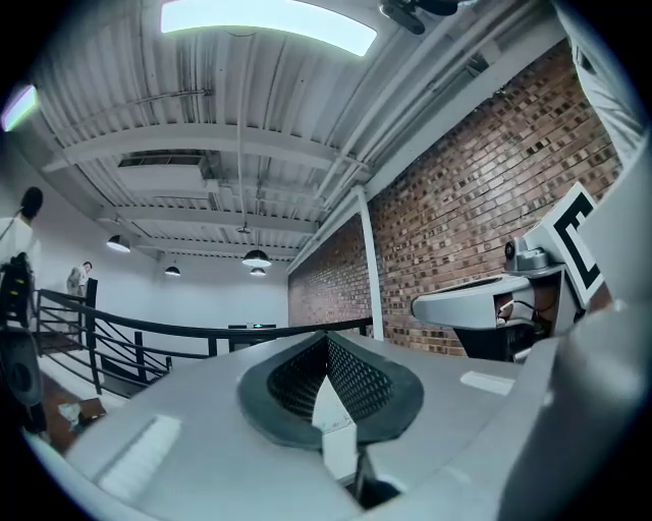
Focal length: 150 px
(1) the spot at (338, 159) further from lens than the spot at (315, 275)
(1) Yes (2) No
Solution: (2)
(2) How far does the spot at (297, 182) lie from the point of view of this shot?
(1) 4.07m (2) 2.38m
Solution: (2)
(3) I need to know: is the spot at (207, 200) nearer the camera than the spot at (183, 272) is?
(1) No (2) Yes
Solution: (2)
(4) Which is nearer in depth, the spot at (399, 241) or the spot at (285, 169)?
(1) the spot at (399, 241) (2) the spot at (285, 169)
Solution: (1)
